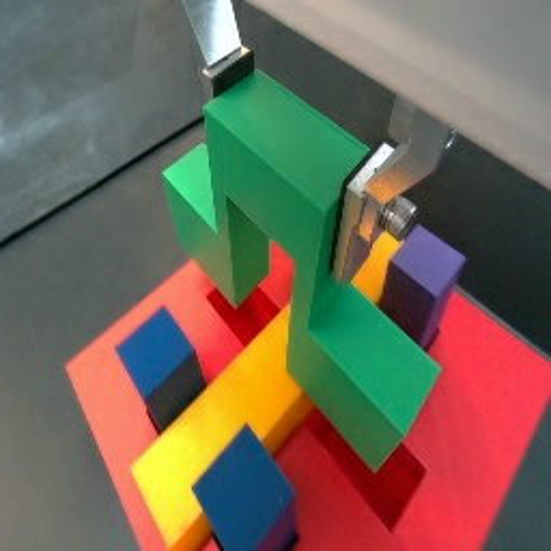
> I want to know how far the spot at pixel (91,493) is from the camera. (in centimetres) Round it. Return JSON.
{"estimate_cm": 24}
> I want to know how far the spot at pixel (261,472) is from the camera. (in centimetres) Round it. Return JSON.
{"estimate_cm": 13}
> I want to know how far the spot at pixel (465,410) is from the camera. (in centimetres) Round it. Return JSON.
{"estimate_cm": 20}
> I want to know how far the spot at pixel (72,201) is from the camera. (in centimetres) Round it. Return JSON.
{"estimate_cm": 41}
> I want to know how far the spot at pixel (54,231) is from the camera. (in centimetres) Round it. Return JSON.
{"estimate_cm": 38}
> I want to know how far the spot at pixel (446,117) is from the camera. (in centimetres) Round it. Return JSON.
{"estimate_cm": 7}
